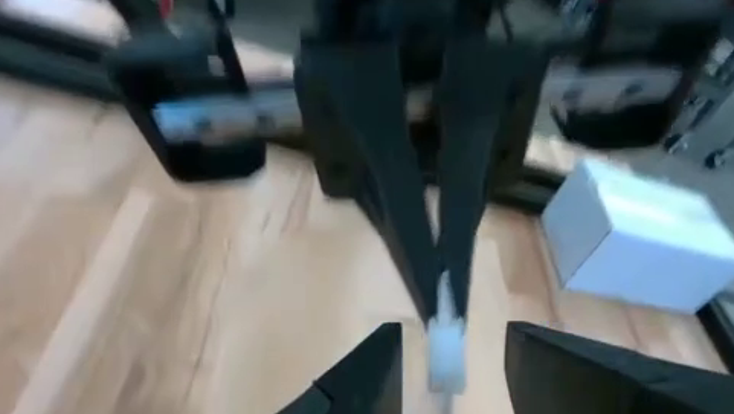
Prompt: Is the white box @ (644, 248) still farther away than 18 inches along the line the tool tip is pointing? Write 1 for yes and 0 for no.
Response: 0

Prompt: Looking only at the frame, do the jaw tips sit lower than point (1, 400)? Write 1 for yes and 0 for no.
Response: 0

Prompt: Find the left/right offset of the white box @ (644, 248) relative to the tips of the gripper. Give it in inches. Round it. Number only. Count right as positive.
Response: 8

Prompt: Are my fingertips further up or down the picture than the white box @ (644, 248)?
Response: down

